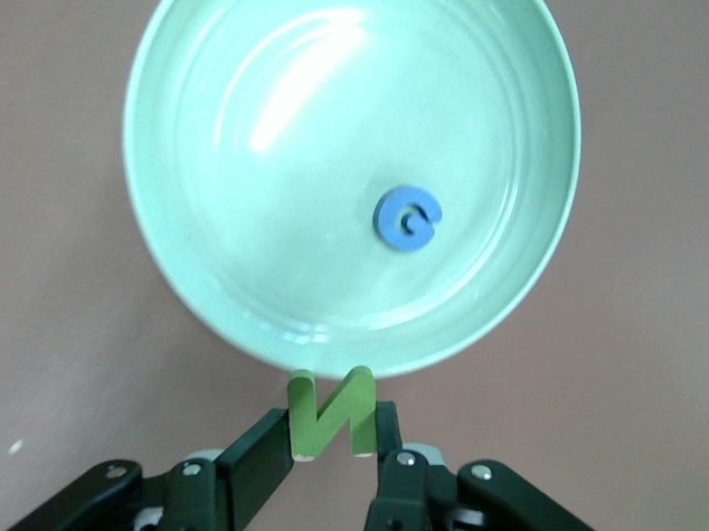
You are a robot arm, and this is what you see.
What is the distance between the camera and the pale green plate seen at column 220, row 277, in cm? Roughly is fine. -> The depth is 20 cm.
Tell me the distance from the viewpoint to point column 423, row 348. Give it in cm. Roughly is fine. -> 22 cm, roughly.
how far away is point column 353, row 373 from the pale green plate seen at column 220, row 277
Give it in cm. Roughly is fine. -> I get 9 cm.
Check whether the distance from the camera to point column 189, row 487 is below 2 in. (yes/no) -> no
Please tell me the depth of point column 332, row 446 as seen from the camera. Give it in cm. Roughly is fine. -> 24 cm.
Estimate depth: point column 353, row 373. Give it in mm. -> 147 mm, roughly.
